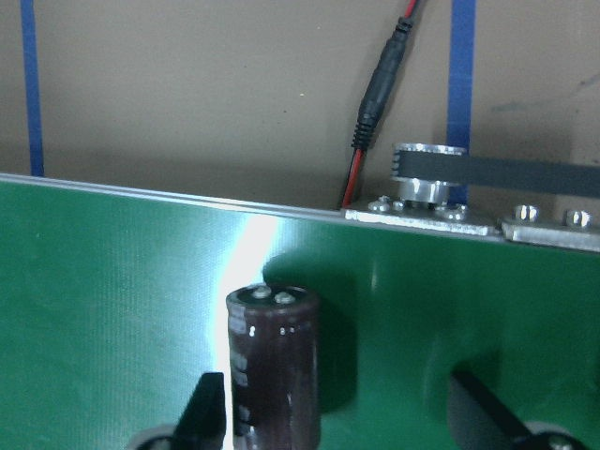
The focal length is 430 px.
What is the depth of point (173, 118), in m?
0.237
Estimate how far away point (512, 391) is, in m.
0.140
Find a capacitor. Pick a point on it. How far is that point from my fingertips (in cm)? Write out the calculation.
Where the fingertips would meet: pixel (334, 385), depth ≈ 16.0 cm
Capacitor: pixel (273, 367), depth ≈ 13.2 cm
Ahead = object depth - fingertip depth = 13.2 - 16.0 = -2.8 cm
Right of the fingertips ≈ -2.1 cm
Down from the fingertips ≈ -1.6 cm
Distance = √(ahead² + right² + down²) = √((-2.8)² + (-2.1)² + (-1.6)²) = 3.8 cm
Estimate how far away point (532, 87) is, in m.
0.186
